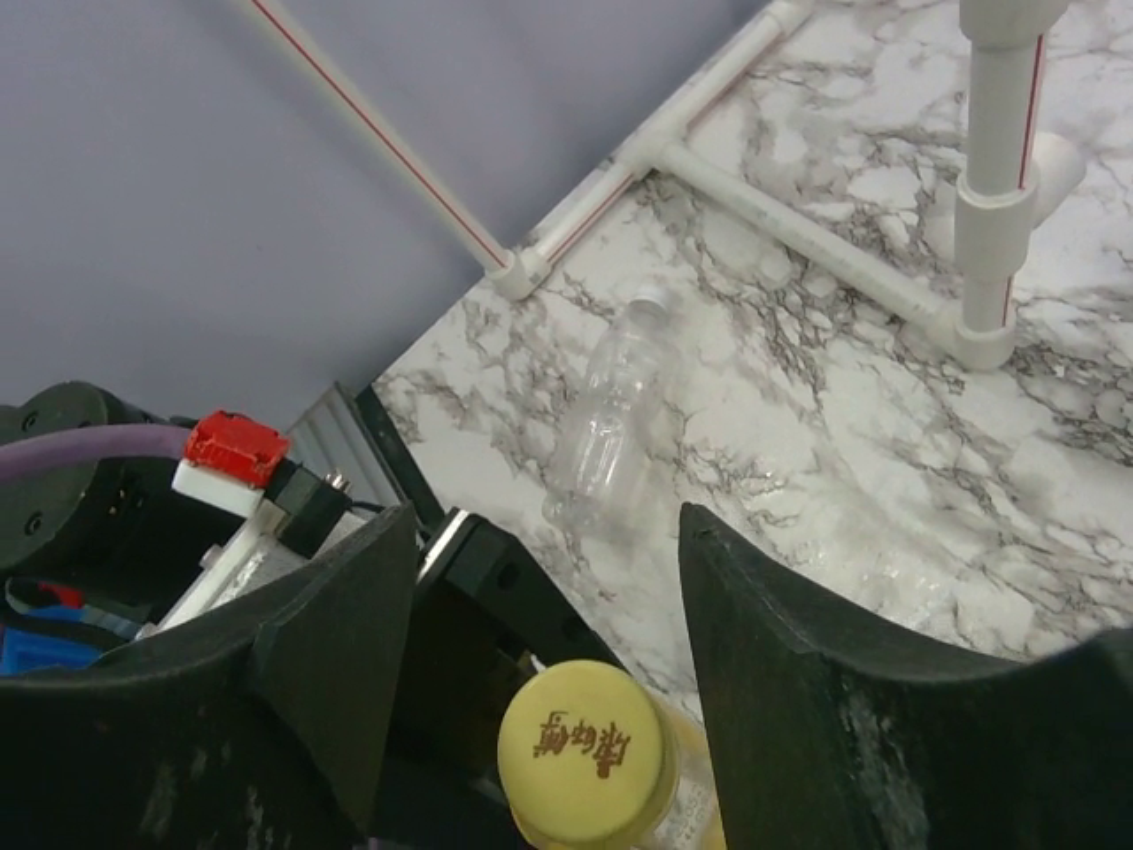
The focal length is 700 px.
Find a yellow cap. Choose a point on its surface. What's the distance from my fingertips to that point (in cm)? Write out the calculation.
Where the fingertips would meet: at (544, 521), depth ≈ 14.9 cm
Yellow cap: at (588, 748), depth ≈ 11.7 cm
Forward = object depth - fingertip depth = 11.7 - 14.9 = -3.2 cm
Right of the fingertips ≈ 0.9 cm
Down from the fingertips ≈ 3.4 cm
Total distance = √(forward² + right² + down²) = √((-3.2)² + 0.9² + 3.4²) = 4.8 cm
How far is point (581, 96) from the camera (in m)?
0.71
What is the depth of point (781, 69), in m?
0.66
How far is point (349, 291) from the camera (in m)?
0.71
